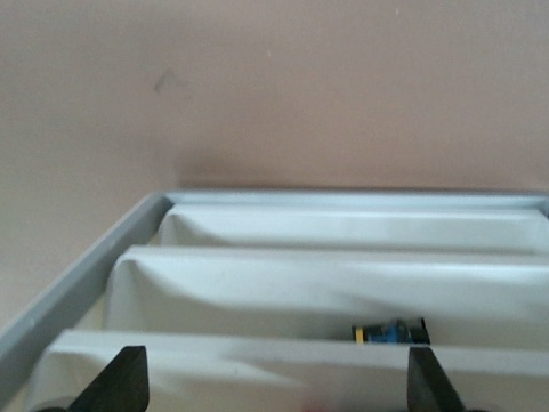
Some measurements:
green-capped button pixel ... not in view
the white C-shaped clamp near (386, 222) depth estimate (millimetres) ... not in view
the drawer near (314, 384) z distance from camera (millimetres) ... 177
the spot at (449, 105) depth from viewpoint (millimetres) ... 269
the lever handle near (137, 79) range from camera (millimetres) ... not in view
range the spot at (79, 42) to the spot at (516, 217) (millimetres) ... 306
